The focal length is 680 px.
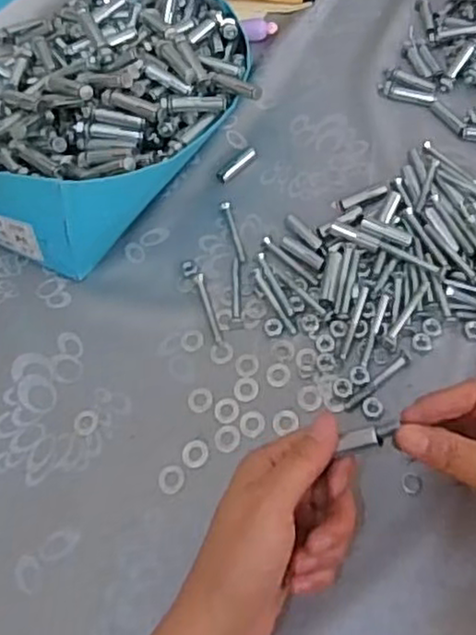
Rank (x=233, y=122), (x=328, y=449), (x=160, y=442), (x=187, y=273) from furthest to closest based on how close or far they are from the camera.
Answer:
(x=233, y=122) → (x=187, y=273) → (x=160, y=442) → (x=328, y=449)

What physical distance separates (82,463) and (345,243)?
23.3cm

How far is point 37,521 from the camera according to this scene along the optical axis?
0.466m

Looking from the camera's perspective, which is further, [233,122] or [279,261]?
[233,122]

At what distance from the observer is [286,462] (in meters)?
0.383

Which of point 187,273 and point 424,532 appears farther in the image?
point 187,273

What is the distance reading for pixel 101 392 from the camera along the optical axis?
500 millimetres

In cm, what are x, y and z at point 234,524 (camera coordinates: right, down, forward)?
(0.0, 9.4, 36.7)

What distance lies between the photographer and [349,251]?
0.509 metres

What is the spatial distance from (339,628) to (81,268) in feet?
0.961

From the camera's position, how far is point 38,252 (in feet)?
1.740

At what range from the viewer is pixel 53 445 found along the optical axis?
0.488 meters

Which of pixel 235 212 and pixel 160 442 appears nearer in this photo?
pixel 160 442

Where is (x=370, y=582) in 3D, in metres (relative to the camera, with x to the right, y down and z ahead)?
(0.076, 0.139, 0.424)

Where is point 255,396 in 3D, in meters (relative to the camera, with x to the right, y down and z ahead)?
(0.014, 0.047, 0.484)

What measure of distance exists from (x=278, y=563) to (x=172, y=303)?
21.0 cm

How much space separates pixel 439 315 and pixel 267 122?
23.8 centimetres

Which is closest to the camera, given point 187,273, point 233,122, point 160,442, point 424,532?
point 424,532

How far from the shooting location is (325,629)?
1.367ft

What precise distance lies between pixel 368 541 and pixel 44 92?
0.399 metres

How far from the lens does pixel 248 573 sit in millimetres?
364

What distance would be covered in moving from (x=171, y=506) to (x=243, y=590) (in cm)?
10.6

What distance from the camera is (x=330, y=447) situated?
1.280 ft
